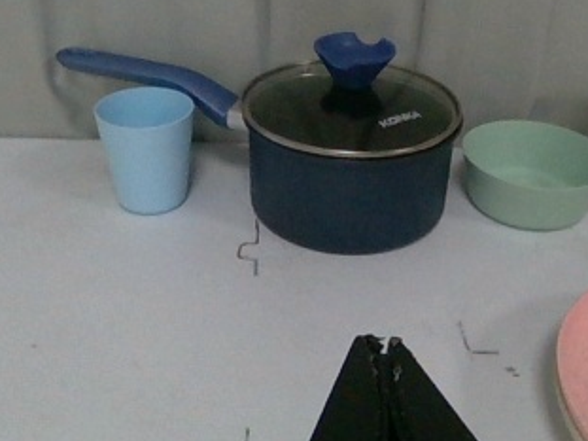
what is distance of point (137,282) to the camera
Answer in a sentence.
The camera sees point (137,282) at a depth of 54.2 centimeters.

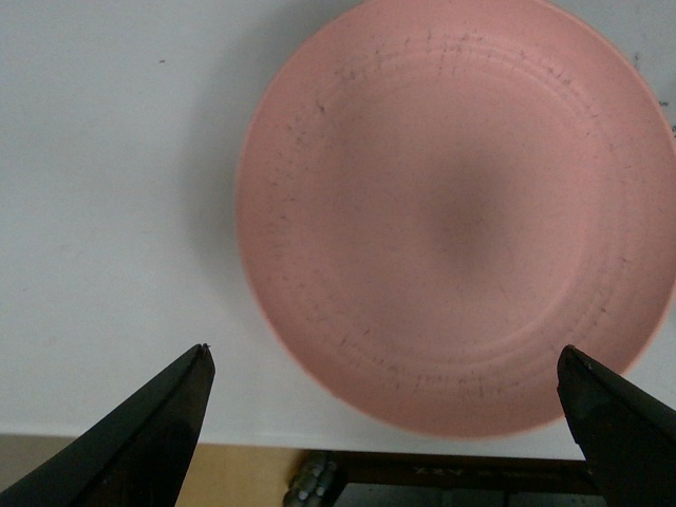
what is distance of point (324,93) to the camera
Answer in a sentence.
The camera sees point (324,93) at a depth of 22.2 centimeters.

